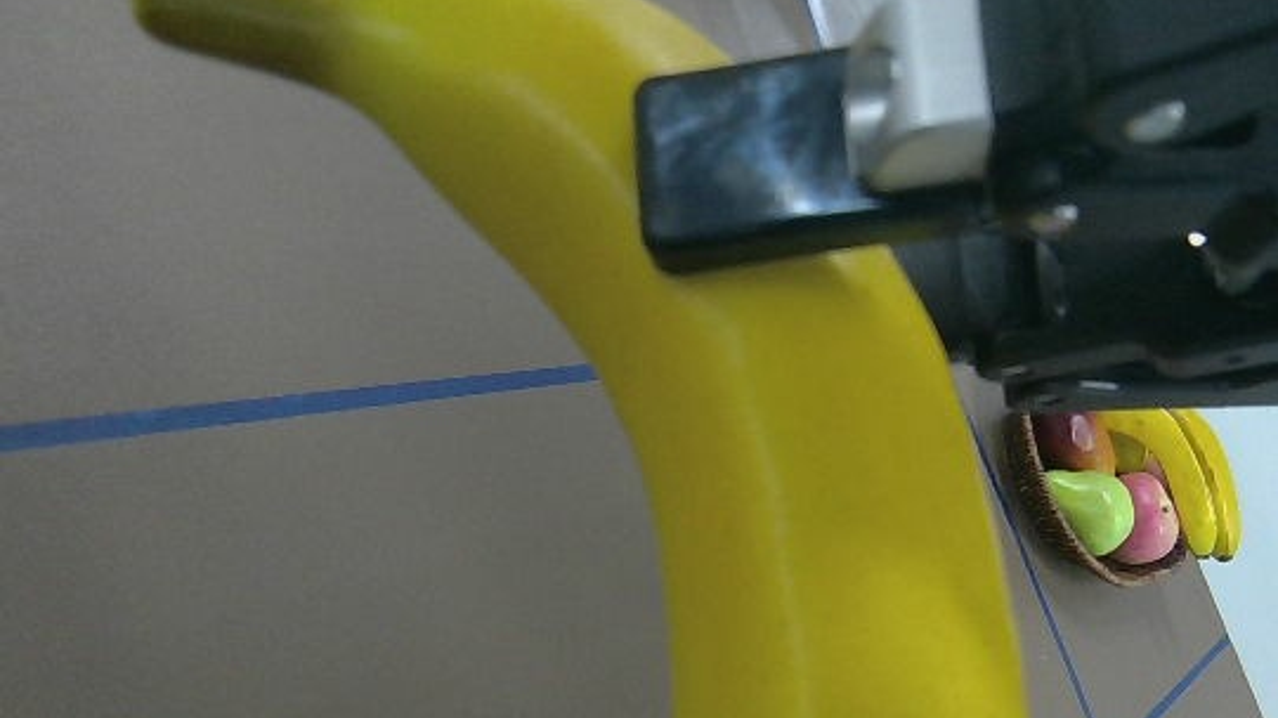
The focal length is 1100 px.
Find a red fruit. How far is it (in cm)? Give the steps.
Position in the image: (1158, 527)
Edge pixels: (1142, 562), (1152, 476)
Span in the image = sqrt((1152 - 1142)^2 + (562 - 476)^2) = 87 px
Actual span ≈ 7.9 cm
Depth = focal length * actual span / span in the image = 1100 * 7.9 / 87 = 99.9 cm
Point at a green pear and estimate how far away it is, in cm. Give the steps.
Position in the image: (1094, 499)
Edge pixels: (1078, 473), (1120, 544)
Span in the image = sqrt((1120 - 1078)^2 + (544 - 473)^2) = 82 px
Actual span ≈ 7.1 cm
Depth = focal length * actual span / span in the image = 1100 * 7.1 / 82 = 95.2 cm
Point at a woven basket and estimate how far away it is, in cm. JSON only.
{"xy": [1026, 468], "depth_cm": 94.9}
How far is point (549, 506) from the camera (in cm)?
57.2
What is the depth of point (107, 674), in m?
0.394
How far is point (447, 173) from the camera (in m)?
0.152
